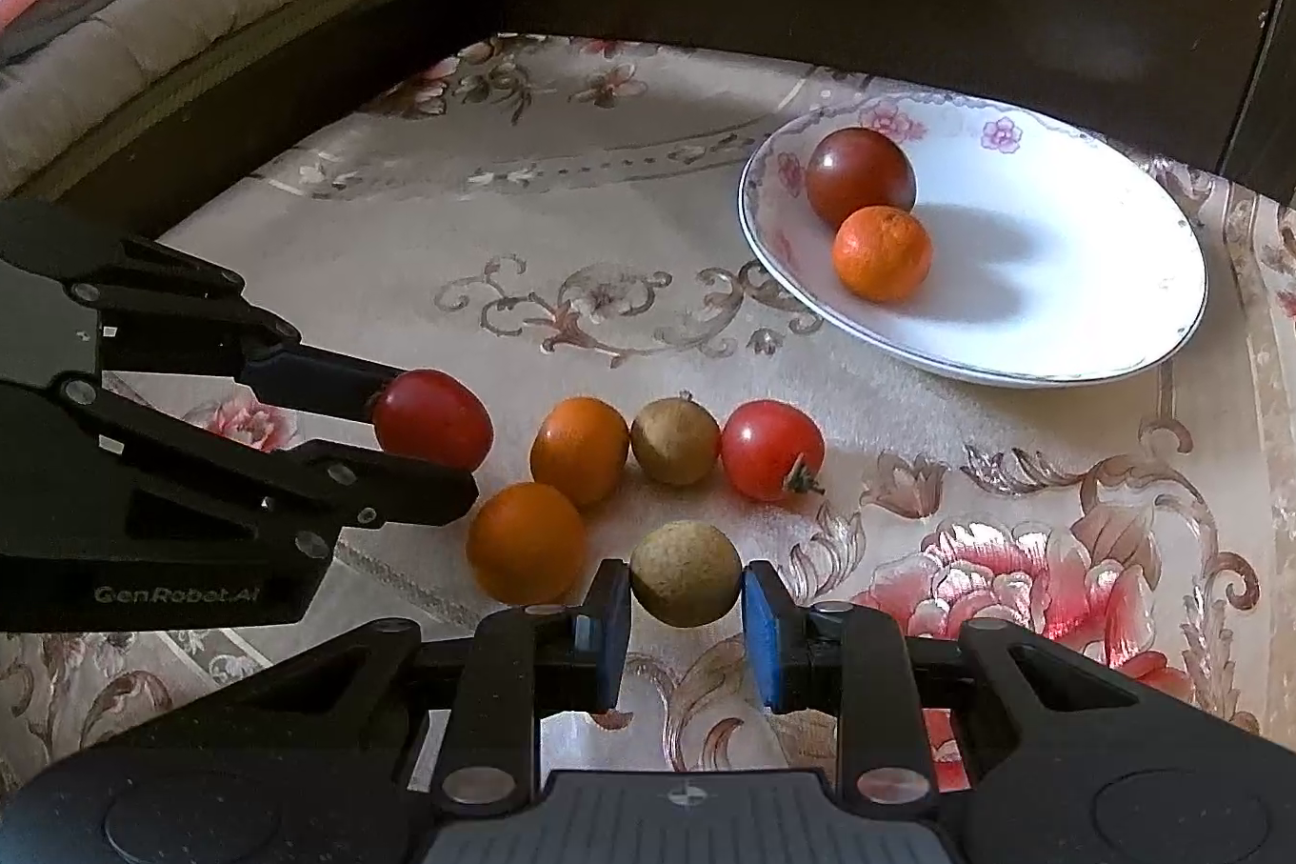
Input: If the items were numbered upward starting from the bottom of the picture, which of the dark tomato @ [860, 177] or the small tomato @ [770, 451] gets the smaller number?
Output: the small tomato
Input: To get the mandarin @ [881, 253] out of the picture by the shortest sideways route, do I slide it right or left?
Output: right
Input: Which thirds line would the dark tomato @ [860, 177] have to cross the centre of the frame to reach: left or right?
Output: left
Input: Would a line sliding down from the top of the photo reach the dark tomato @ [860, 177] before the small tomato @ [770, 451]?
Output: yes
